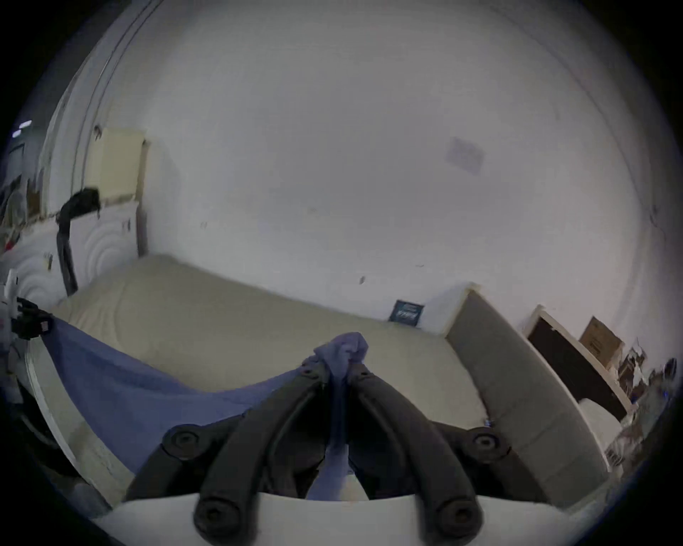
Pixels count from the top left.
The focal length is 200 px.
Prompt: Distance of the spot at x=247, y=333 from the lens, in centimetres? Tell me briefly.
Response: In camera coordinates, the spot at x=247, y=333 has a depth of 72.4 centimetres.

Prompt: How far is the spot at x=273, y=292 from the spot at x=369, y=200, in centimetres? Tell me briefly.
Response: Going straight from the spot at x=273, y=292 to the spot at x=369, y=200 covers 70.5 centimetres.

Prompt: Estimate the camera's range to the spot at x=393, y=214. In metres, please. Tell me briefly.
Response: The spot at x=393, y=214 appears at a camera distance of 0.936 metres.

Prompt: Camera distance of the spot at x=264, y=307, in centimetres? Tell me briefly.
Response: The spot at x=264, y=307 appears at a camera distance of 92.4 centimetres.

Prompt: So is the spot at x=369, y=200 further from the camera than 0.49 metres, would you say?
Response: yes

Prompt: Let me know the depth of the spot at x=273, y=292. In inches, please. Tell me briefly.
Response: Looking through the camera, the spot at x=273, y=292 is about 42.8 inches away.

